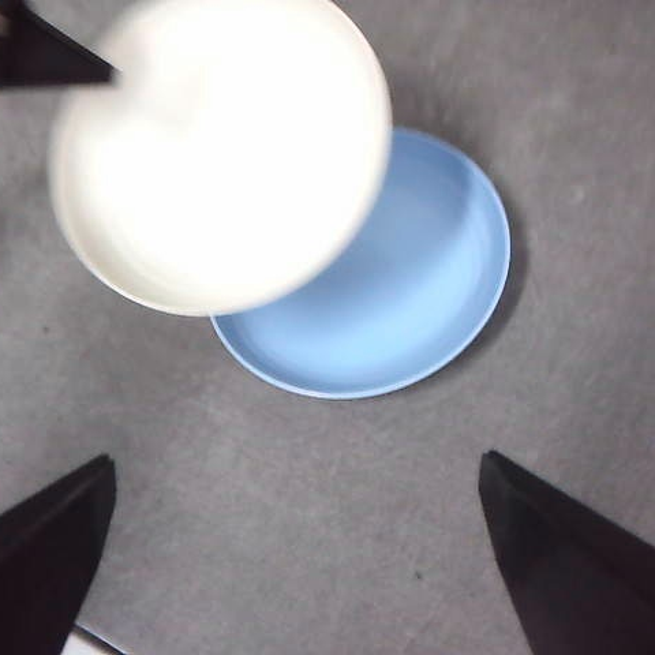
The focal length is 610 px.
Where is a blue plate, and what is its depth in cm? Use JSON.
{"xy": [396, 288], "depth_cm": 40.4}
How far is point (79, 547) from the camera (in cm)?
10.6
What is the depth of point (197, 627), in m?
0.35
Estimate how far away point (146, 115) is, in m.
0.37
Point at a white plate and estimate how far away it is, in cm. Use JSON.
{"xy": [219, 150], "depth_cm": 36.6}
